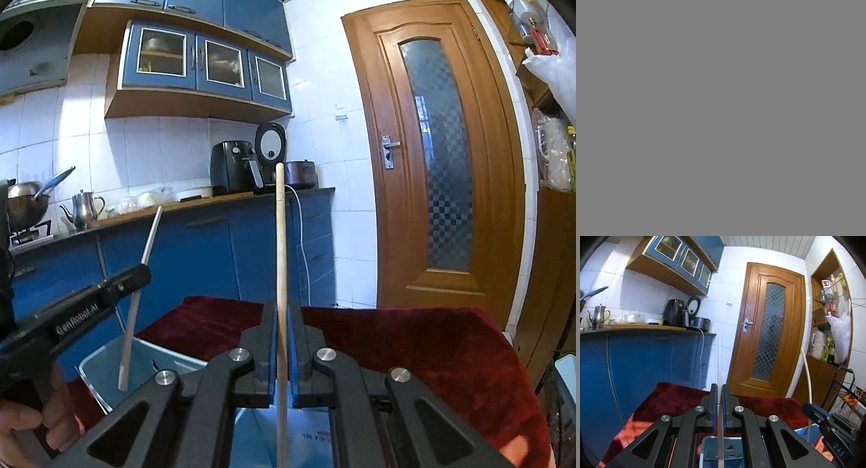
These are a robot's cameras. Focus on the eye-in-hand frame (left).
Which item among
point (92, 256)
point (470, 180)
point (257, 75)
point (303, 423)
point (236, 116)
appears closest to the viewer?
point (303, 423)

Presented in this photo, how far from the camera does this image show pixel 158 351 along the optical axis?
14.7 cm

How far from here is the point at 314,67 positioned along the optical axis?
50.98 inches

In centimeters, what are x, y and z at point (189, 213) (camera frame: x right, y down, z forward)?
(-31.6, -7.0, 73.6)

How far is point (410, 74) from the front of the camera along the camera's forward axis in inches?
37.93

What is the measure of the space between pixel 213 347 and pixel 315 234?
3.514 feet

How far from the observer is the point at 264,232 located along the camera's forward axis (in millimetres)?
1017

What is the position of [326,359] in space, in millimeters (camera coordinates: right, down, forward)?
(13, 40, 70)

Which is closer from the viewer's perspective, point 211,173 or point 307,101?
point 211,173

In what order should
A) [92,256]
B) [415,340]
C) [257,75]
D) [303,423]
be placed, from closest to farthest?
[303,423], [415,340], [92,256], [257,75]

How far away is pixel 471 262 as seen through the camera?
99.3cm

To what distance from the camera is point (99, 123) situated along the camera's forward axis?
31.99 inches

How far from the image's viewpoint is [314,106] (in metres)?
1.374

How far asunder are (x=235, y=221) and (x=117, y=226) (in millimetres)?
442

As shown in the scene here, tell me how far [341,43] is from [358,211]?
109.4 cm

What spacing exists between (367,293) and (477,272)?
704 mm

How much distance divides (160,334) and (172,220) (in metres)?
0.432

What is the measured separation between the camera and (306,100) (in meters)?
1.396

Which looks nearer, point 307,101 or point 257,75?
point 257,75

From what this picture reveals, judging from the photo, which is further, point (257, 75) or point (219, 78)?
point (257, 75)

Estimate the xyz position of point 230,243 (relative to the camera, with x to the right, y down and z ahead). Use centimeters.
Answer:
(-21.2, 3.4, 87.4)

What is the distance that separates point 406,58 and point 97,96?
63.52 inches

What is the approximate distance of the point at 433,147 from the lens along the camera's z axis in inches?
39.71
